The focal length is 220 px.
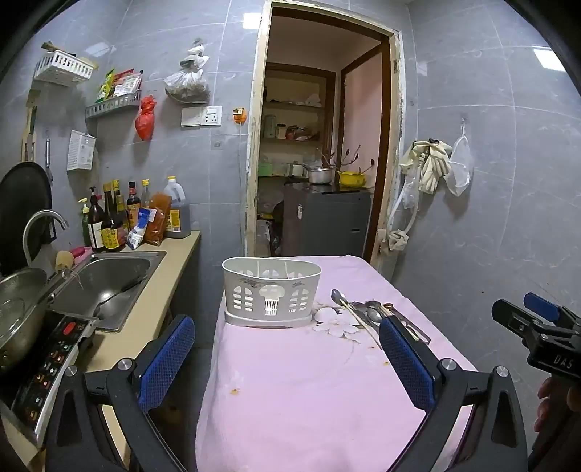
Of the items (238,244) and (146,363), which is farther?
(238,244)

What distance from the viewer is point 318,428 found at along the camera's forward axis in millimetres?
239

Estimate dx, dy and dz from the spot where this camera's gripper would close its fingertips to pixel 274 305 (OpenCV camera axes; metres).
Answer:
(-0.023, 0.065, 0.288)

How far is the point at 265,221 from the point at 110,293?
153.3cm

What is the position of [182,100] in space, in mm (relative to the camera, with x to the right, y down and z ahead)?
(-407, -595, 648)

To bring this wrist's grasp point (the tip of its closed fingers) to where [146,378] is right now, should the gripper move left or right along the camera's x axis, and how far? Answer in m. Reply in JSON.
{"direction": "left", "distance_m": 0.050}

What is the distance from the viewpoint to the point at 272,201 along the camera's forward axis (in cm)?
220.2

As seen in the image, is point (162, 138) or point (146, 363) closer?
point (146, 363)

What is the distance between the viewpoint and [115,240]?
660mm

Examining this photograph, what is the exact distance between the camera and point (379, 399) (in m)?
0.28

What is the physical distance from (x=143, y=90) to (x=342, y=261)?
111.0cm

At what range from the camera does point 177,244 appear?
30.88 inches

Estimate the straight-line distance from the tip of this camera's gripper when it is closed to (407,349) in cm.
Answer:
7.5

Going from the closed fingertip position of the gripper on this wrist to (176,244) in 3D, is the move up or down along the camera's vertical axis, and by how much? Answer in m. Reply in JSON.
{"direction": "up", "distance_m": 0.067}

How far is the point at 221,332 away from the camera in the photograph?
0.43 metres

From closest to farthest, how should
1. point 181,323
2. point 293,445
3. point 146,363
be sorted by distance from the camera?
point 146,363, point 181,323, point 293,445

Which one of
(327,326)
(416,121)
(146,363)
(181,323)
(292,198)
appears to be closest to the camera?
(146,363)

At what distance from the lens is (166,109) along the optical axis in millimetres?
693

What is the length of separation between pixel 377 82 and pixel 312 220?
1184mm

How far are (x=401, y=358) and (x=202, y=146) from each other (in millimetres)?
960

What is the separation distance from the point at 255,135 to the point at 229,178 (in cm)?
21.3

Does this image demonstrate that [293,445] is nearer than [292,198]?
Yes

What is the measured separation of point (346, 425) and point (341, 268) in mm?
519

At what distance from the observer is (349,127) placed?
1.73 m

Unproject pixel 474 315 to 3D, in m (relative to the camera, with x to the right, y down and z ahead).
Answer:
(0.764, 0.254, 0.645)

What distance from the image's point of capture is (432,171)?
811mm

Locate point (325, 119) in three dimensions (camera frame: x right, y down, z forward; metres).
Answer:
(0.388, -1.348, 1.948)
